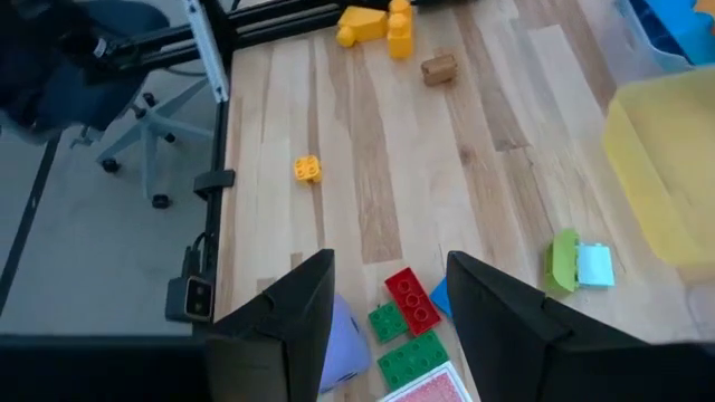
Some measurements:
The distance from the pink-backed card at (x=442, y=383) to the green brick at (x=418, y=356) is 1.2 inches.
Along the camera's viewing axis, the pink-backed card is 13.3 inches out.
The estimated length of the green brick at (x=418, y=356) is 2.5 inches.
